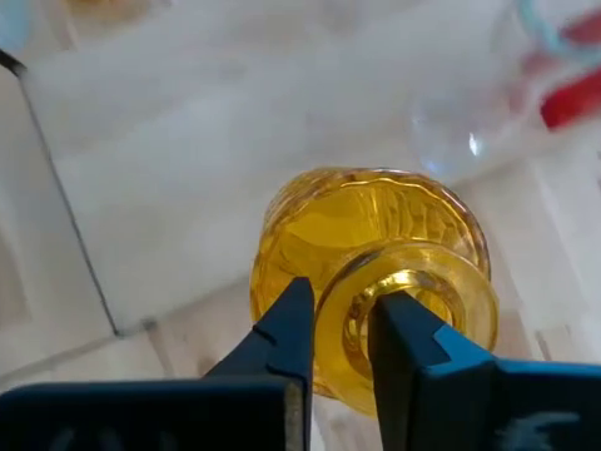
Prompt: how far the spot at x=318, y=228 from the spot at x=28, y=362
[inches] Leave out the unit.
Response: 12.1

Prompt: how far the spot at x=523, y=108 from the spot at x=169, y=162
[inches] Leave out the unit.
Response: 9.6

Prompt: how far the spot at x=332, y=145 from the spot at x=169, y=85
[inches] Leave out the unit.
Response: 4.7

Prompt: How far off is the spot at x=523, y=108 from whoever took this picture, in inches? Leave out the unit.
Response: 10.9

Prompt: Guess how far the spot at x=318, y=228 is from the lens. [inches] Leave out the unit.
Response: 4.5

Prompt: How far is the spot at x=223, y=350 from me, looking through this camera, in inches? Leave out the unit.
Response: 12.1

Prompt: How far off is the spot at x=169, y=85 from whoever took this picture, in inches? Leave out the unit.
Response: 11.1

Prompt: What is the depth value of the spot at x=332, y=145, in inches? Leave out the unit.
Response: 10.9

